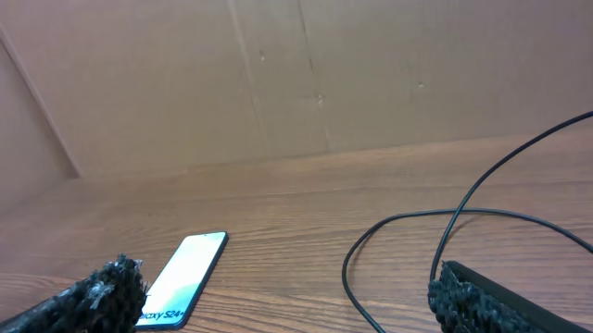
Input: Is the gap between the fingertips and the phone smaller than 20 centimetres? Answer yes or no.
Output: no
